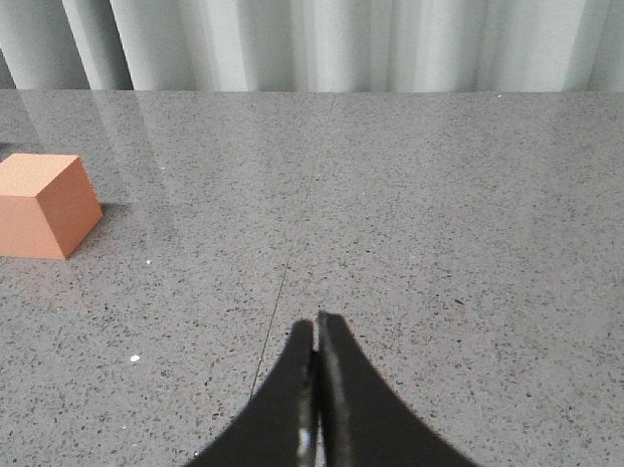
In this picture, how far from the camera is point (283, 321)?
1: 33.0 cm 2: 108.6 cm 3: 59.9 cm 4: 196.8 cm
Answer: 1
Given point (302, 11) and point (551, 282), return the one closer to the camera.
1: point (302, 11) 2: point (551, 282)
Answer: 2
How much farther from the viewer is point (373, 154) than point (347, 270)?
1: 4.6 cm 2: 2.7 cm 3: 7.9 cm 4: 13.6 cm
Answer: 4
Check whether the distance from the camera to point (223, 11) exceeds 20 cm.
1: Yes 2: No
Answer: 1
camera to point (575, 312) distance pls
1: 20.4 cm 2: 12.8 cm 3: 32.5 cm 4: 51.9 cm
Answer: 3
Say how far point (283, 321) is from point (223, 11).
1: 43.0 cm 2: 22.4 cm 3: 82.3 cm
Answer: 1
